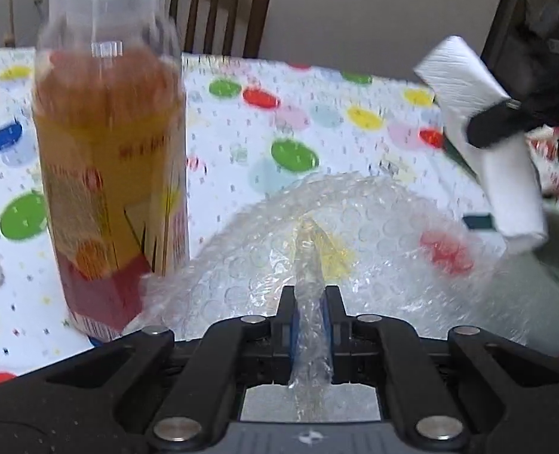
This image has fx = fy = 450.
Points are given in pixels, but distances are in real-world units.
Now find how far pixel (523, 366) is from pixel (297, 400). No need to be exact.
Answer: About 6cm apart.
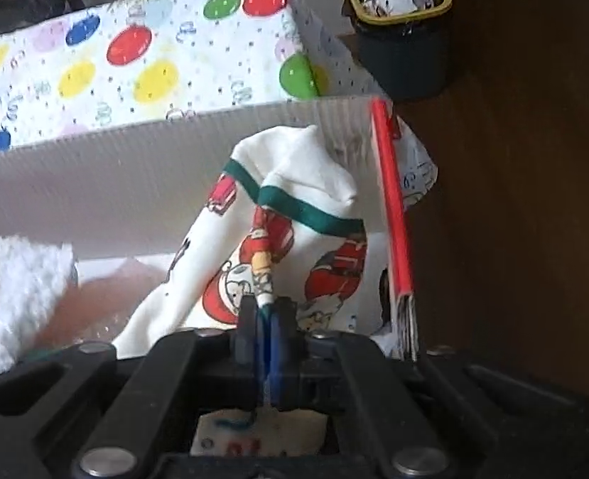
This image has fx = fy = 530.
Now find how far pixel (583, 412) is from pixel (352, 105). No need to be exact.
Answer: About 15cm apart.
